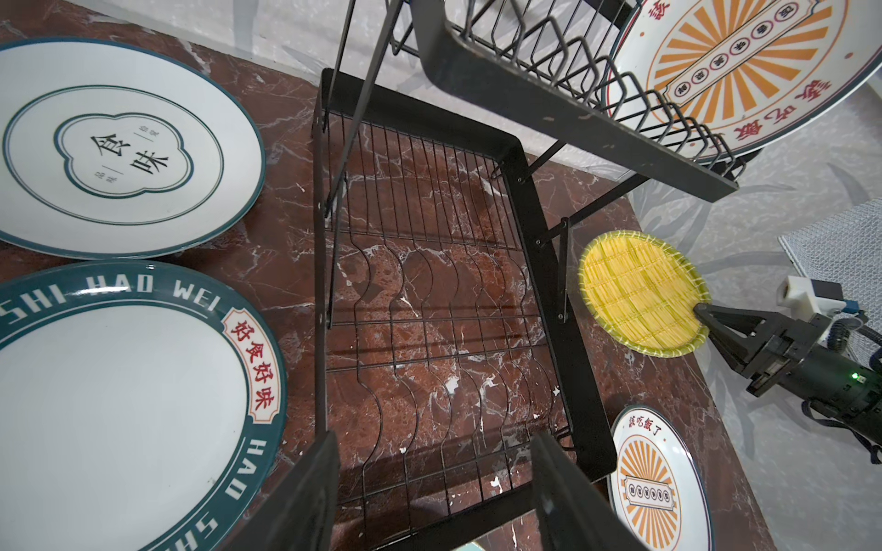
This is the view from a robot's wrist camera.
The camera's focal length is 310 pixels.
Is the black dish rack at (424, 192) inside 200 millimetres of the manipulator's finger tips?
no

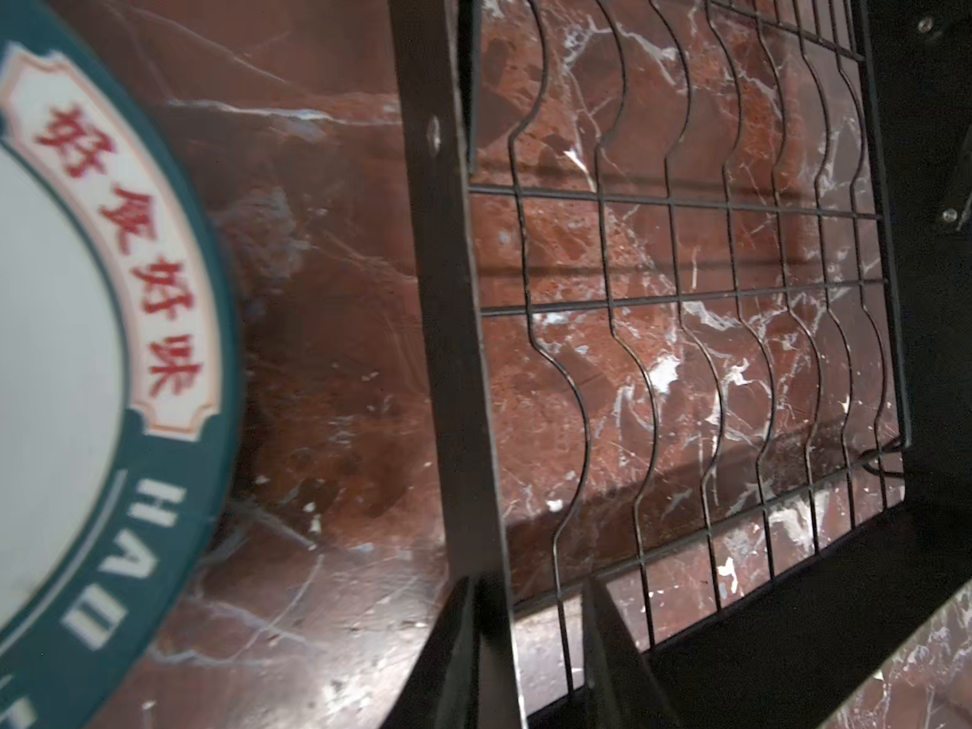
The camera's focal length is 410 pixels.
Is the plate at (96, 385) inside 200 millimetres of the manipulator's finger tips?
yes

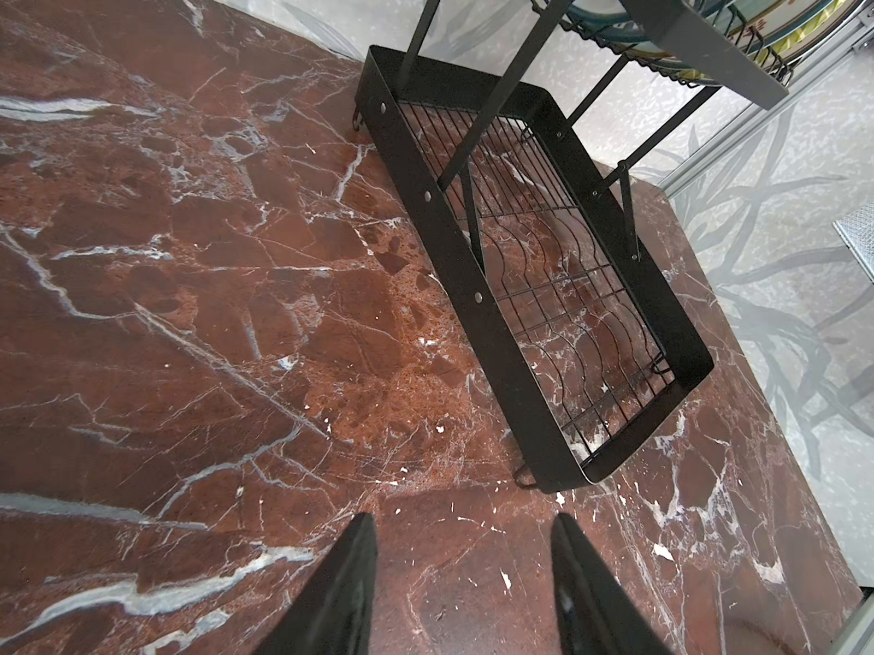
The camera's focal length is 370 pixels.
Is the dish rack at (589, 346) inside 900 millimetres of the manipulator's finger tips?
yes

